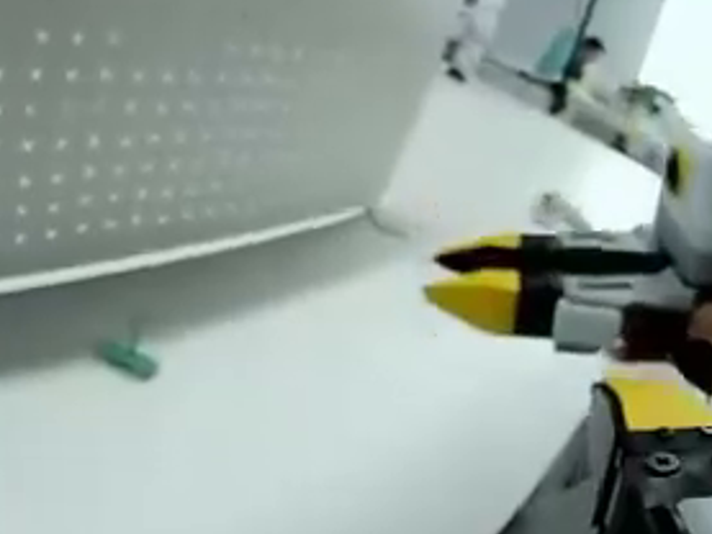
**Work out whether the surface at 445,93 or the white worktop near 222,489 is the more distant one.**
The surface at 445,93.

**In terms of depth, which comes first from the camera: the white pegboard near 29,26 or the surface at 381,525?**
The white pegboard near 29,26.

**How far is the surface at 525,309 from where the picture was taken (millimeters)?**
~248 mm.

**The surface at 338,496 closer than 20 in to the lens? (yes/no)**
Yes.

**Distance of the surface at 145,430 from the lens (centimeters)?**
~32.9 cm.

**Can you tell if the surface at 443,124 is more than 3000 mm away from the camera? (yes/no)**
No.

